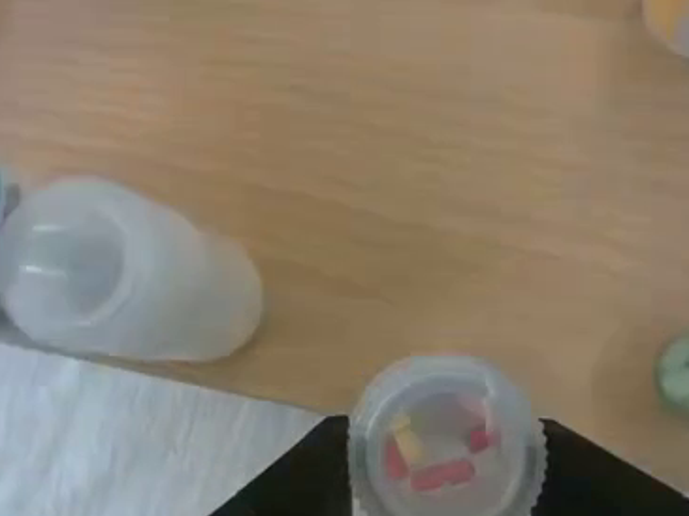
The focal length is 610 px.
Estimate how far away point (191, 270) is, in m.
0.129
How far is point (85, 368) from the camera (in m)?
0.333
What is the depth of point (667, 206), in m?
0.165
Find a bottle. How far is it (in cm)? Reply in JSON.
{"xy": [123, 285], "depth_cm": 11.1}
